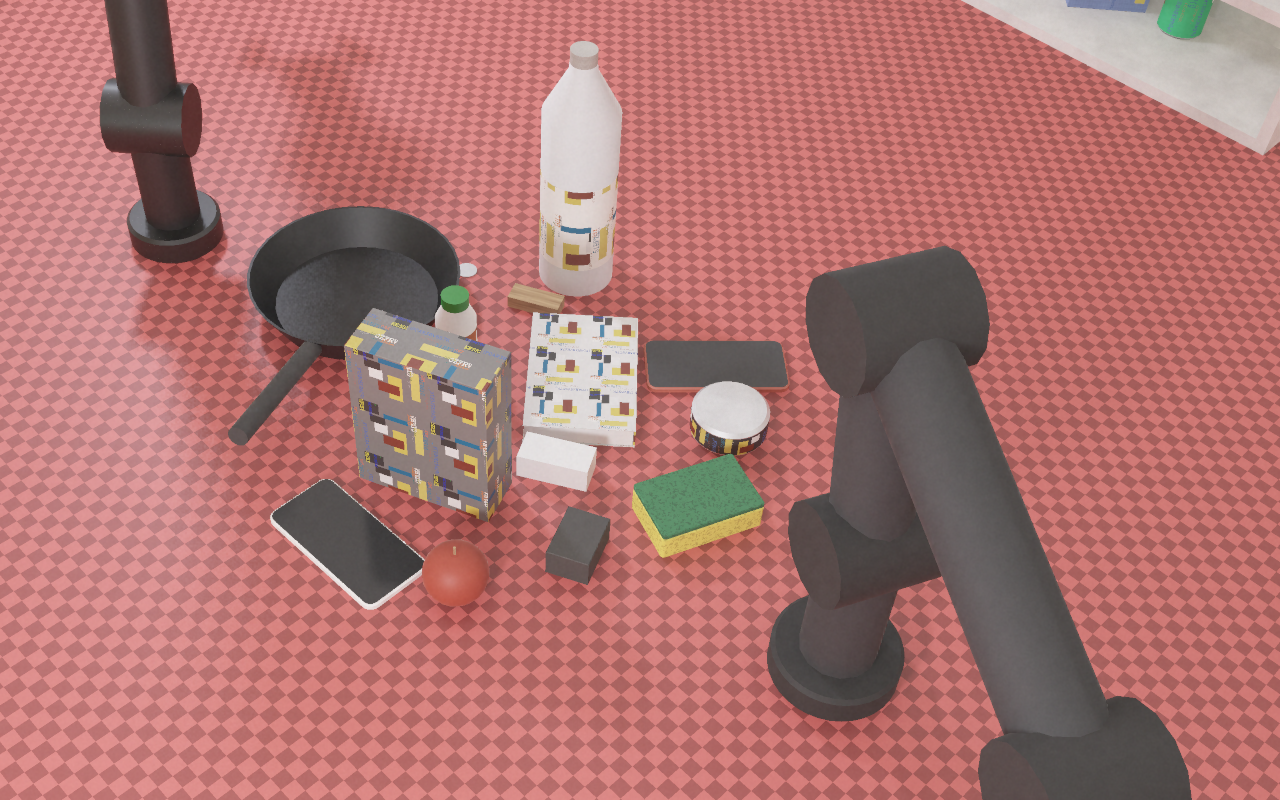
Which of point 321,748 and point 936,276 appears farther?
point 321,748

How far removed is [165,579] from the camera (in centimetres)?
141.0

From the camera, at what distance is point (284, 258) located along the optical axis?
67.29 inches

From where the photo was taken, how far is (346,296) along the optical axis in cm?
169.4

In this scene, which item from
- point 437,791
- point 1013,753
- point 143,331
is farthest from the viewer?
point 143,331

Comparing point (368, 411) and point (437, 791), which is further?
point (368, 411)

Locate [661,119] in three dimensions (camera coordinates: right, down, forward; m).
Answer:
(0.029, -0.381, 1.979)

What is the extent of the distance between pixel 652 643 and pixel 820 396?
15.28 inches

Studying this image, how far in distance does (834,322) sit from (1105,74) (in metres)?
1.233

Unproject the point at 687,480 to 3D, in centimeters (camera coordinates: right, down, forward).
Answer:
(4.9, 8.2, 149.0)

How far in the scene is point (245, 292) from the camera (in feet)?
5.558

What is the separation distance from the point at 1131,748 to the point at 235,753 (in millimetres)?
758

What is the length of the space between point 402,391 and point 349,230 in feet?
1.401

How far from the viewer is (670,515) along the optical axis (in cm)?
145.7

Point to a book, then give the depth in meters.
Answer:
(582,379), 1.594 meters

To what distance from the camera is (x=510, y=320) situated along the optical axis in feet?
5.541

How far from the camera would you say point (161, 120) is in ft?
5.220

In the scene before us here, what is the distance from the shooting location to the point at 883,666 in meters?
1.350

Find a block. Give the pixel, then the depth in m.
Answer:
(535, 300), 1.693 m
